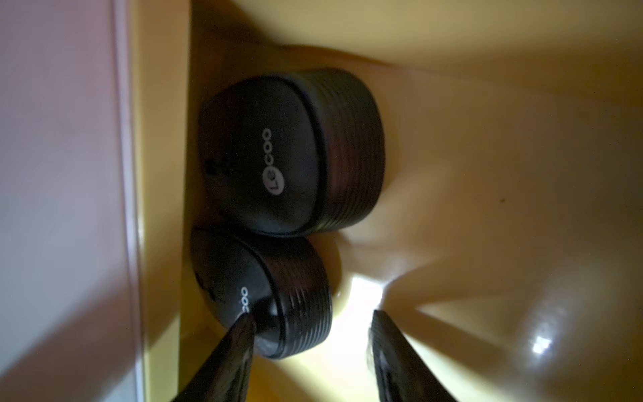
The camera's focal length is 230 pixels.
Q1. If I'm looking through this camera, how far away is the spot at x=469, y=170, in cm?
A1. About 7 centimetres

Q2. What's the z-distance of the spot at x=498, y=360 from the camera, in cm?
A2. About 8 centimetres

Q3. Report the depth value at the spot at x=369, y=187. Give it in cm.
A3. About 9 centimetres

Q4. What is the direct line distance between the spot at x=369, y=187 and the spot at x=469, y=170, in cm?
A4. About 3 centimetres

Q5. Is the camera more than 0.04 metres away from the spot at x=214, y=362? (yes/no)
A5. Yes

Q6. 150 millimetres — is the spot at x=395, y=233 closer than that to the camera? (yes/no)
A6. Yes

